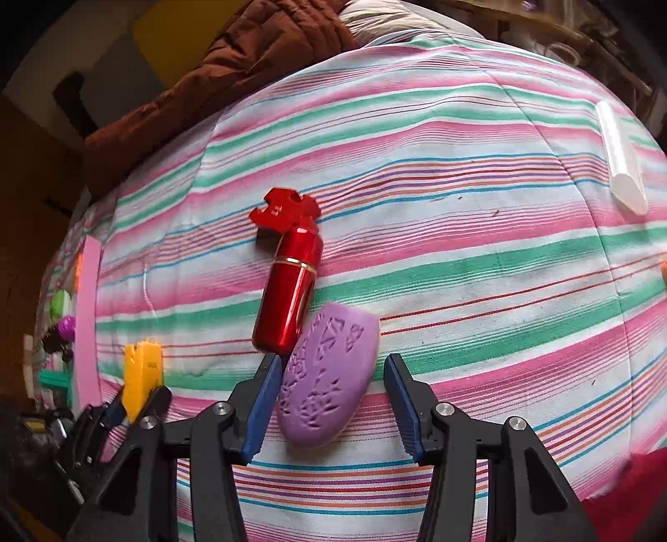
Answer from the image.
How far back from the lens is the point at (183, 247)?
19.2cm
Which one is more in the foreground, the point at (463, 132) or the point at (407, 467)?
the point at (407, 467)
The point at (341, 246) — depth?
15.1cm
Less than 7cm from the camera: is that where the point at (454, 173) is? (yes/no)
no
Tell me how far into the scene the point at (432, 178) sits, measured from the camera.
14.8cm
